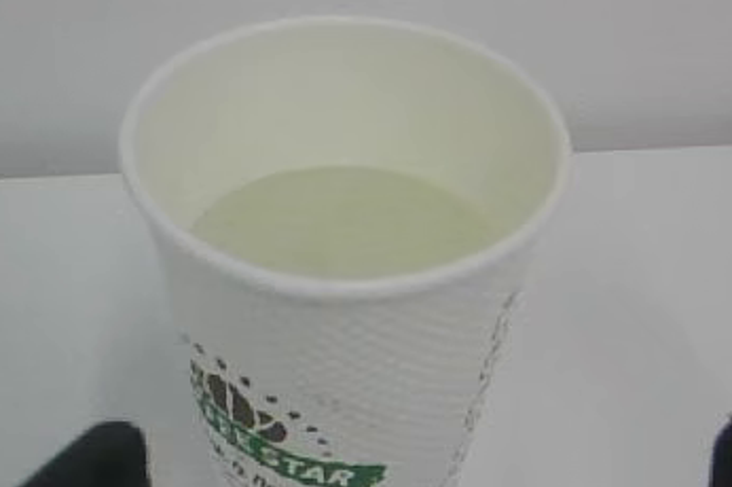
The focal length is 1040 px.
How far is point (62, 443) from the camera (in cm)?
27.6
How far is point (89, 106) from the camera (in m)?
0.370
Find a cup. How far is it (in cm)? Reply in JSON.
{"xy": [348, 291], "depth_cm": 16.5}
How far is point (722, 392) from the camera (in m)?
0.304
